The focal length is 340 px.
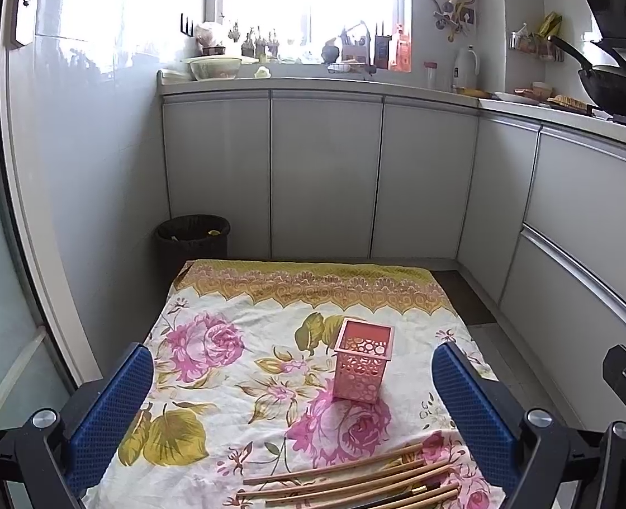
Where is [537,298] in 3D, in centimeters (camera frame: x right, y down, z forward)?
(69.3, 13.7, 89.5)

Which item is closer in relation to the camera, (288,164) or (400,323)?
(400,323)

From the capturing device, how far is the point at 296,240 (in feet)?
4.499

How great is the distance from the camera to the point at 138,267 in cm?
97.7

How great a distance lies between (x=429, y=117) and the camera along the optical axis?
118.5 cm

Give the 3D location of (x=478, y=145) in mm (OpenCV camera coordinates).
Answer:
(667, -430, 1220)

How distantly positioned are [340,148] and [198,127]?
0.525 metres

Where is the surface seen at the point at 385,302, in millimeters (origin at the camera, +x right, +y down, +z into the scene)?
(159, 103, 734)

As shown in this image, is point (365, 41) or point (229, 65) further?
point (365, 41)

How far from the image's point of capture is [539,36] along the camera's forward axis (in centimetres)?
112.3

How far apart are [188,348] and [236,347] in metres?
0.086

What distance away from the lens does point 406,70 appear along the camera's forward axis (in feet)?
5.210

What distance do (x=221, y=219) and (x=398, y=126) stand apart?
740 mm

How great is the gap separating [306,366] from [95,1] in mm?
933

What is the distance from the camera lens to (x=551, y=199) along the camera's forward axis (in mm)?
821

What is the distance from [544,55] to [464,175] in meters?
0.823

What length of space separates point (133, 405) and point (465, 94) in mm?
1744

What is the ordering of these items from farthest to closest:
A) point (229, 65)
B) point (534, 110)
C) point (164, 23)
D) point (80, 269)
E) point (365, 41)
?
point (365, 41) > point (229, 65) > point (164, 23) > point (534, 110) > point (80, 269)

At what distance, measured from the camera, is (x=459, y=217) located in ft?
4.526

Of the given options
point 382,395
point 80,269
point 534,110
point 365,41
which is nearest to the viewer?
point 382,395

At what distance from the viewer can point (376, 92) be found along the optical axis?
1135 millimetres

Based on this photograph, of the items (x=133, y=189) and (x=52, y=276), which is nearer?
(x=52, y=276)

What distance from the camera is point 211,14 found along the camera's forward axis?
1.487 meters
